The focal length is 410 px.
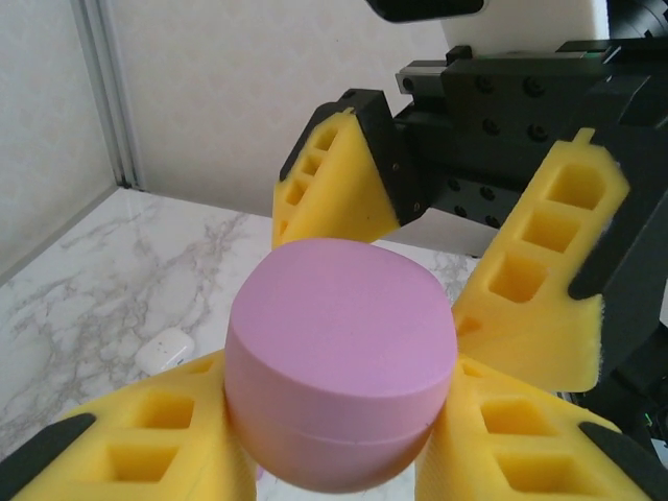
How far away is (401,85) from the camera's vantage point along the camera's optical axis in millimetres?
167

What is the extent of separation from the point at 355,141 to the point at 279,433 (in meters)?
0.12

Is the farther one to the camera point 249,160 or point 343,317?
point 249,160

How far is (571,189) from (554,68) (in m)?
0.04

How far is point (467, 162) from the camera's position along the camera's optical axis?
0.16m

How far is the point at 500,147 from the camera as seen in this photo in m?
0.14

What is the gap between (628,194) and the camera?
3.16 inches

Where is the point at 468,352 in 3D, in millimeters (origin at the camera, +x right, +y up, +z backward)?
(31, -23, -91)

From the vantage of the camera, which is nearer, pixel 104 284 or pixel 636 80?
pixel 636 80

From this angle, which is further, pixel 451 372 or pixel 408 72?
pixel 408 72

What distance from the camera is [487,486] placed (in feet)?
0.16

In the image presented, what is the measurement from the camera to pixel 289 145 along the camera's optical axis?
0.70 meters

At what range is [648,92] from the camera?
3.39 inches

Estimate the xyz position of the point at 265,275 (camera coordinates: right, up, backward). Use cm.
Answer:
(-1.3, -0.5, -7.9)

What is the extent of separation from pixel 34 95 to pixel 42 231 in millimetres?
197

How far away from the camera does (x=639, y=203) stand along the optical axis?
78mm

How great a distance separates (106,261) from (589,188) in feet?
2.01

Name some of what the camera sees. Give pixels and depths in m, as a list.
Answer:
- case (339, 365): 0.061 m
